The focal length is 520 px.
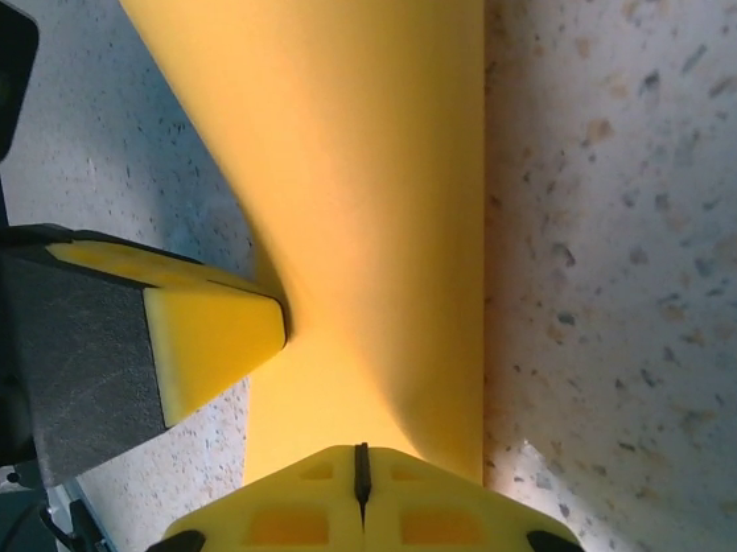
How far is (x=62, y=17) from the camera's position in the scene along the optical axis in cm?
26.6

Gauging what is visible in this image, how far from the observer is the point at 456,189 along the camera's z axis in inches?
3.63

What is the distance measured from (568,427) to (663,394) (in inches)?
0.69

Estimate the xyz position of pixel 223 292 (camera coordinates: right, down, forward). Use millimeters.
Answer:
(-37, 4, 132)

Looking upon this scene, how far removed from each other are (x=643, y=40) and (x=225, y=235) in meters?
0.132

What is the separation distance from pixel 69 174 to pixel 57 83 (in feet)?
0.171

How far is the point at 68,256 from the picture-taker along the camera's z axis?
0.410ft

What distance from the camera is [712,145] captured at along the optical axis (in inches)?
2.63

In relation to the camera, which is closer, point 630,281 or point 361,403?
point 630,281

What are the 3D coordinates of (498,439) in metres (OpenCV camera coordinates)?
(0.025, 0.032, 0.100)

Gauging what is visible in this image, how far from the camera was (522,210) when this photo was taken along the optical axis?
88 millimetres

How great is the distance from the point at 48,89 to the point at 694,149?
1.169 feet

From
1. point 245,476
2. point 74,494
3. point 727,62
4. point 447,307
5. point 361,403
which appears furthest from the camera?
point 74,494

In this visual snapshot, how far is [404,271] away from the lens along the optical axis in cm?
9.7

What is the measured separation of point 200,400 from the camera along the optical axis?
12.6 cm

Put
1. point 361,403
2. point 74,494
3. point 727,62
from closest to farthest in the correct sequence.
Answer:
point 727,62 < point 361,403 < point 74,494

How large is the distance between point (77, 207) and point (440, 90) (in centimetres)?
29.2

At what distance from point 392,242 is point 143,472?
272 millimetres

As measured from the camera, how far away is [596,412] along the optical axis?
8.4 centimetres

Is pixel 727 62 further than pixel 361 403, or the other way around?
pixel 361 403

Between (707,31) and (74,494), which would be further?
(74,494)

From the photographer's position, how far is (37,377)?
0.118 meters

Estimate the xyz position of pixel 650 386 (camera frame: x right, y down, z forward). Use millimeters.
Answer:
(42, 16, 77)
